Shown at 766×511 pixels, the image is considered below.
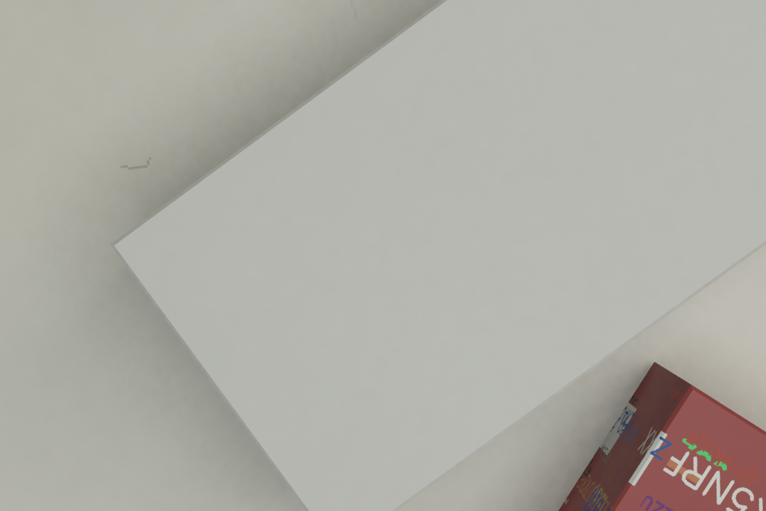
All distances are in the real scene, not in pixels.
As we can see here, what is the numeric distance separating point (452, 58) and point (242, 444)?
0.126 meters

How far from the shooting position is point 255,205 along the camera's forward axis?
313 millimetres

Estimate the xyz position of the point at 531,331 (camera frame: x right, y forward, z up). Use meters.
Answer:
(0.034, 0.313, -0.017)

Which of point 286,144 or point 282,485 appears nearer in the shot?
point 286,144

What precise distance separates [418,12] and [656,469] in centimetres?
13.6

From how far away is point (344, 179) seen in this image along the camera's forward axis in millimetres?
313

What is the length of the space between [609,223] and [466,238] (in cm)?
3.3

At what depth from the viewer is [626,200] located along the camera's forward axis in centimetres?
31.2

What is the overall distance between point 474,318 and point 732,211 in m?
0.064

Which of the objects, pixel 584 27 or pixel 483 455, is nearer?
pixel 584 27

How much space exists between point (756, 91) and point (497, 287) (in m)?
0.074

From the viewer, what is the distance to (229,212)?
313mm

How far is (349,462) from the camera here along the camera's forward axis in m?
0.315

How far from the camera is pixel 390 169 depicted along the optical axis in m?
0.313

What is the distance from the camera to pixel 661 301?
313 millimetres

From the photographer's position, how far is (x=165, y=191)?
0.370m

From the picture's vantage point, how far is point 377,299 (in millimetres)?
314

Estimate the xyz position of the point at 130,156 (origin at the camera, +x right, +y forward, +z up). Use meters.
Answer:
(-0.068, 0.369, 0.027)

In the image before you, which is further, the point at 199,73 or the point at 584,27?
the point at 199,73

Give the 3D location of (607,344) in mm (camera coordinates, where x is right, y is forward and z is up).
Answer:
(51, 313, -20)

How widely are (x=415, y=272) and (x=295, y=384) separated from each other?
0.038 meters
